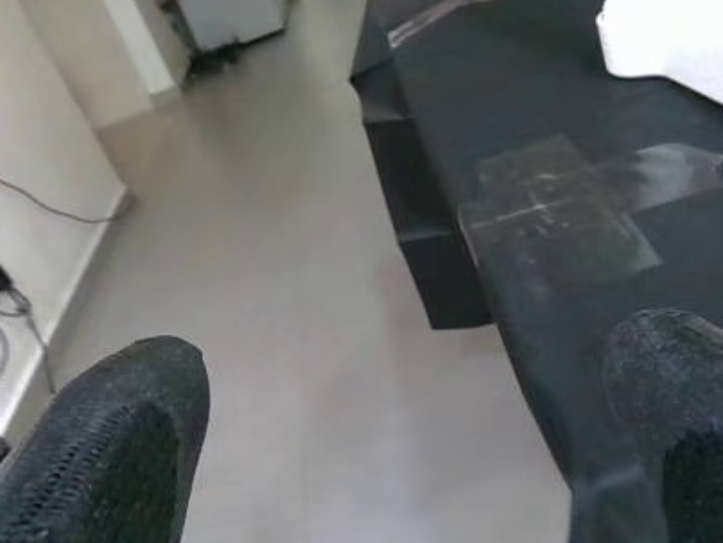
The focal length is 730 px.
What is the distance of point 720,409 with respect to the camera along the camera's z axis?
0.250 feet

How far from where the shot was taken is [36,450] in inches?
2.76

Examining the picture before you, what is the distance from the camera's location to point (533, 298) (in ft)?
1.006

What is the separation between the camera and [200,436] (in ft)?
0.320

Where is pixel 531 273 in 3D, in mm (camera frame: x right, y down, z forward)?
(75, 1, 321)

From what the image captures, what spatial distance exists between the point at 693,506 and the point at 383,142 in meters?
0.918

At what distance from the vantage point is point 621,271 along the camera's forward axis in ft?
0.981

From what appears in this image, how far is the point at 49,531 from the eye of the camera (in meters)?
0.063

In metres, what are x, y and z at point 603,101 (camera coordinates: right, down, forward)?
(0.145, -0.102, 0.437)

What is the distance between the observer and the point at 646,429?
0.297 ft

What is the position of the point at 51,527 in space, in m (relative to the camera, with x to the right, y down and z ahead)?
(-0.027, 0.023, 0.063)

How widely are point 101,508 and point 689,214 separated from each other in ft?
0.980

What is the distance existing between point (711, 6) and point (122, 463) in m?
0.442

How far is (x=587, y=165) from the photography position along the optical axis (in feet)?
1.249

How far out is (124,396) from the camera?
8.0cm

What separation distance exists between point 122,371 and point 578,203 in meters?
0.303

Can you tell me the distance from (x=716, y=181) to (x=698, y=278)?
0.072 metres
